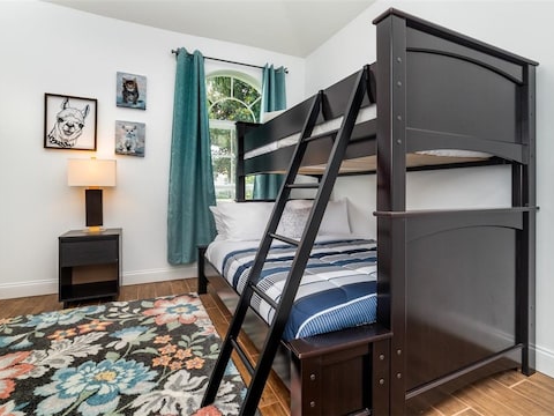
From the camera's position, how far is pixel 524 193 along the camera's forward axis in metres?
1.62

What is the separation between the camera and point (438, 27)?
1.25 meters

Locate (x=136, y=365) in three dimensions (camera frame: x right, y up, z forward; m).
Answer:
(-0.78, -0.87, 1.67)

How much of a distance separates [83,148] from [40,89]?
2.10 ft

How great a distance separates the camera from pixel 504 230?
5.19ft

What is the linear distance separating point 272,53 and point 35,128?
2722 millimetres

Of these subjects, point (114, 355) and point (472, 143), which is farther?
point (114, 355)

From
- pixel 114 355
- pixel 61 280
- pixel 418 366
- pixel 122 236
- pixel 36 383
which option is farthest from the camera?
pixel 122 236

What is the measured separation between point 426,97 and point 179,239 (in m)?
2.77

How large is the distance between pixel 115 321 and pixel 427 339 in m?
2.10

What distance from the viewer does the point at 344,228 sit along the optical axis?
2.92 metres

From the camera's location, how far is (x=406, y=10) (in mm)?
2559

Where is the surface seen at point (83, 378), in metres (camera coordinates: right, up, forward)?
(-0.99, -0.87, 1.55)

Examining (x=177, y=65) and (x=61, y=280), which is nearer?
(x=61, y=280)

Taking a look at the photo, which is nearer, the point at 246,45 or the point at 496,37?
the point at 496,37

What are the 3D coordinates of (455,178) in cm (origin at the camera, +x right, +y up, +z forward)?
(123, 20, 211)

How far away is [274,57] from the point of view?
3.84 metres

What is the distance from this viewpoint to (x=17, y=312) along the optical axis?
245 cm

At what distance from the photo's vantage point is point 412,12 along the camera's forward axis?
2478mm

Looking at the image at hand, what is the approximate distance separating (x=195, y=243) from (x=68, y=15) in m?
2.58

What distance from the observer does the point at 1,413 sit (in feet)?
4.25

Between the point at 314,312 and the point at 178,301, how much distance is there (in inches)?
74.0

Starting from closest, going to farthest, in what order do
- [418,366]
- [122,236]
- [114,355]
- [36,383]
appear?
[418,366], [36,383], [114,355], [122,236]
